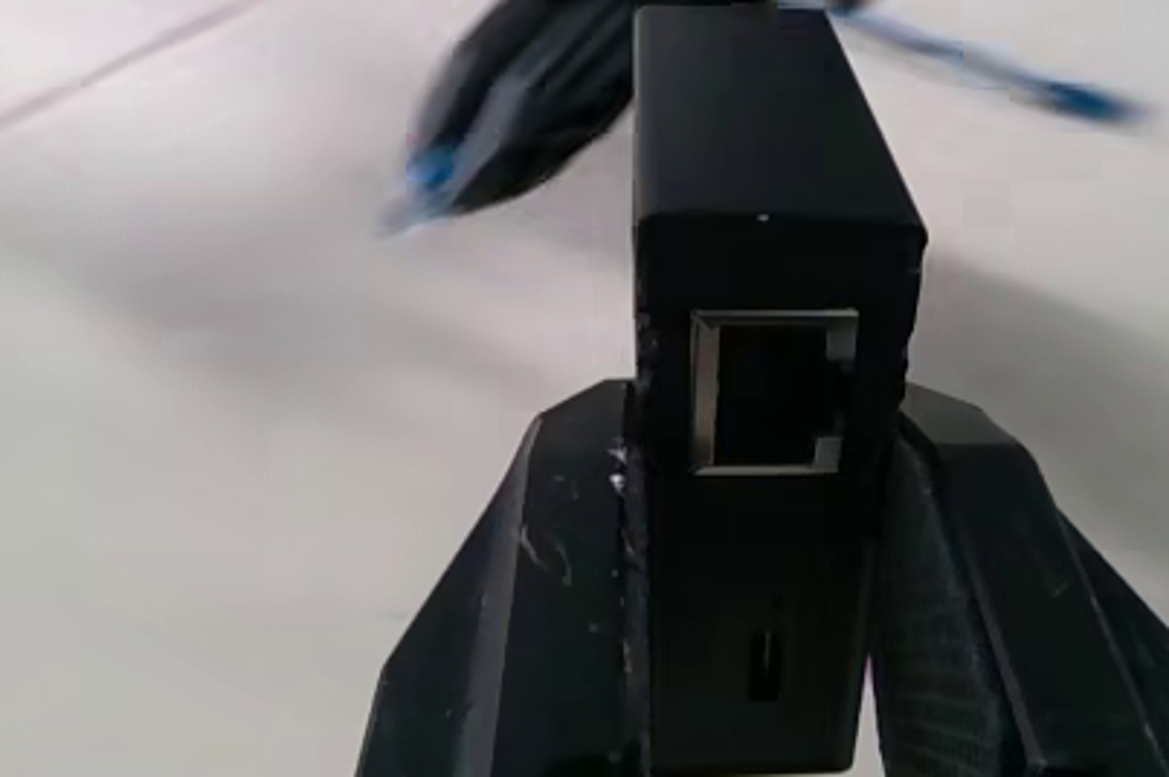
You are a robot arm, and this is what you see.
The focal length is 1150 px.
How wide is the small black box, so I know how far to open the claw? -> Approximately 19 millimeters
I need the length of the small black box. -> Approximately 71 millimeters
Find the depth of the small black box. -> Approximately 81 millimeters
